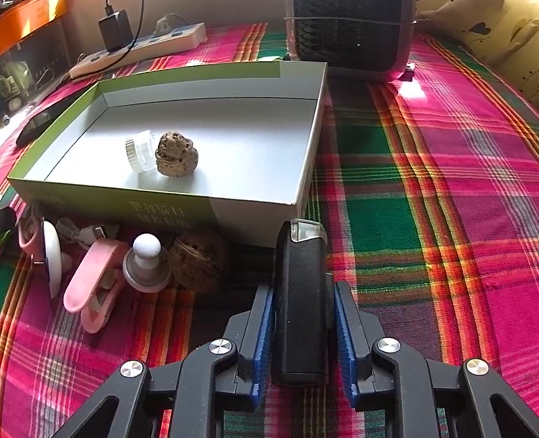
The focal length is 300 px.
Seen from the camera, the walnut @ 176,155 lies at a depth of 6.6 inches.
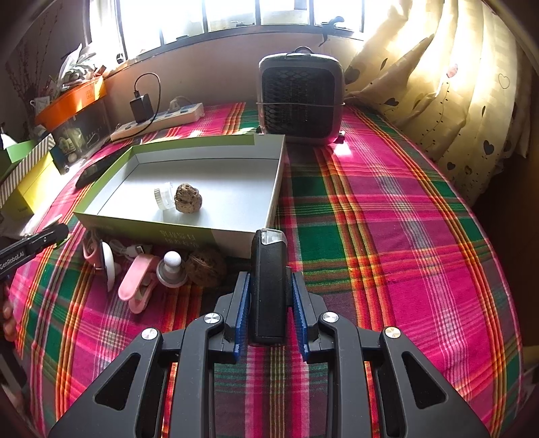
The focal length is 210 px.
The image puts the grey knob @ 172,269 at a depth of 5.4 inches.
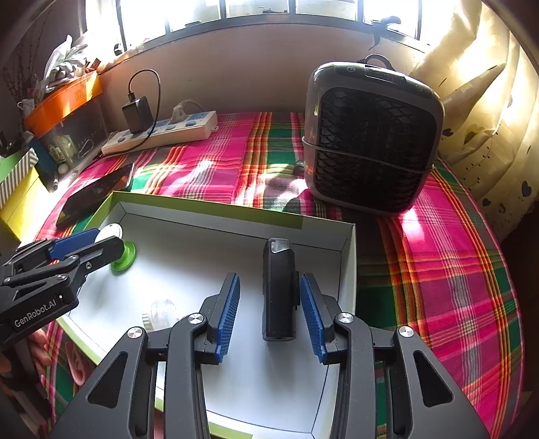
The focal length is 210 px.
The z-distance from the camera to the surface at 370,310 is 5.2 inches.
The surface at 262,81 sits 14.0 inches from the camera.
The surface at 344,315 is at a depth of 3.2 inches.
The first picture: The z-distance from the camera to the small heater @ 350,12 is 7.8 inches.
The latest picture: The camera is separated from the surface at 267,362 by 4.5 inches.
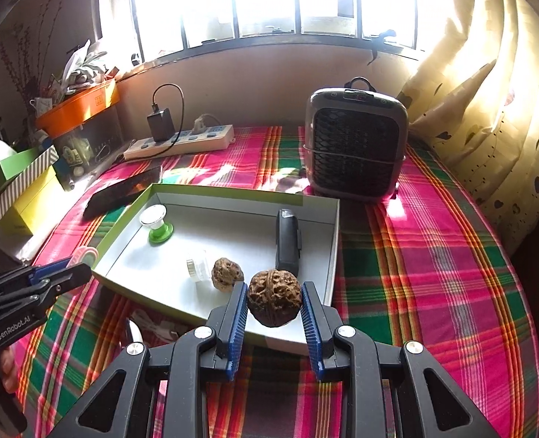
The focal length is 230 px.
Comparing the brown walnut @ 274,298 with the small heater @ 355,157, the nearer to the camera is the brown walnut.
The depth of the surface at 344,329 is 3.0 inches.
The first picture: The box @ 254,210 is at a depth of 4.9 inches.
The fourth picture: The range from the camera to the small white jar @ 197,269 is 7.4 inches.
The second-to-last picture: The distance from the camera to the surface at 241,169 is 9.7 inches.
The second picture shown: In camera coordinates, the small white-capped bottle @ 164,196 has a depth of 7.4 inches.
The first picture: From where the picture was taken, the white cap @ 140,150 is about 7.0 inches away.
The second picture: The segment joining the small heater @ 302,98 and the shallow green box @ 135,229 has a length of 9.5 inches.
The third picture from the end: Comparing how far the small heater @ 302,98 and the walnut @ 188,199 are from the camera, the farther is the small heater.
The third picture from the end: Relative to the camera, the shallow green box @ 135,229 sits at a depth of 6.3 inches.
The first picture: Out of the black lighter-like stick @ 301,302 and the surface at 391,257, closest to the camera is the black lighter-like stick @ 301,302.
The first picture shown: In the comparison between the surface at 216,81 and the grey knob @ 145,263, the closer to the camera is the grey knob @ 145,263.
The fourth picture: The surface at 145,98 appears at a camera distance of 20.2 inches.
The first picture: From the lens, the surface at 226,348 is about 3.1 inches away.
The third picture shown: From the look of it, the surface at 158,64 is 12.8 inches from the camera.
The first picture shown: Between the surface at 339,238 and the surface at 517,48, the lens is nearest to the surface at 339,238.
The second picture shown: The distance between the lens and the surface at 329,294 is 5.5 inches.
